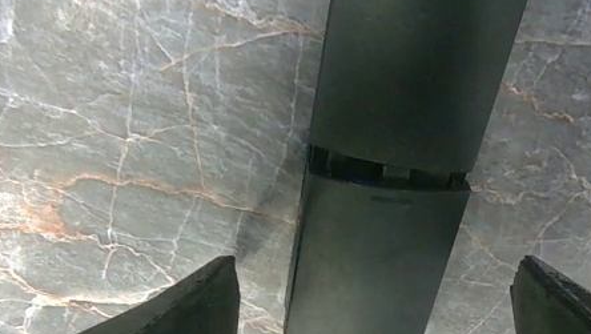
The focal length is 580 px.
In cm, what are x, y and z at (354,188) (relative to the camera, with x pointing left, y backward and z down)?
(-1.3, -12.7, 0.5)

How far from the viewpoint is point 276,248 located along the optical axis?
0.15 metres

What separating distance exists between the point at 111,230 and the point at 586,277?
129mm

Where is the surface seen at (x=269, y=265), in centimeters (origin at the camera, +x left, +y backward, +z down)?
(0.7, -15.8, 2.7)

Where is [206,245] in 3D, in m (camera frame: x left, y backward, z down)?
(0.023, -0.157, 0.021)

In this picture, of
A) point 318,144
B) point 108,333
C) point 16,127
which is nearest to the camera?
point 108,333

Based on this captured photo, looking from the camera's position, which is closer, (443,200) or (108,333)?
(108,333)

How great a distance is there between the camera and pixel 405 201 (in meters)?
0.13

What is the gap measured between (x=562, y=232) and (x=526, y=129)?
33 millimetres

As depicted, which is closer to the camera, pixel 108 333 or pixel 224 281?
pixel 108 333

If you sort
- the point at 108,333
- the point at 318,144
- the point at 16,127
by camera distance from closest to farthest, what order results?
the point at 108,333 < the point at 318,144 < the point at 16,127

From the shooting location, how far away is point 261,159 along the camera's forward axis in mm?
144

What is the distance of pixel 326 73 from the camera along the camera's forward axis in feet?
0.39

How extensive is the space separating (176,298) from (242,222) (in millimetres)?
41

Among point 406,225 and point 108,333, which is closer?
point 108,333

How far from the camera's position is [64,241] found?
0.16m

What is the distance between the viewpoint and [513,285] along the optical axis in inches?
5.63

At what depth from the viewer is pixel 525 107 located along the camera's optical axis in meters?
0.13

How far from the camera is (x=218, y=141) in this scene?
14.3 cm

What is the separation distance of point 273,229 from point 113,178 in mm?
41

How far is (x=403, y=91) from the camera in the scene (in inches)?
4.64
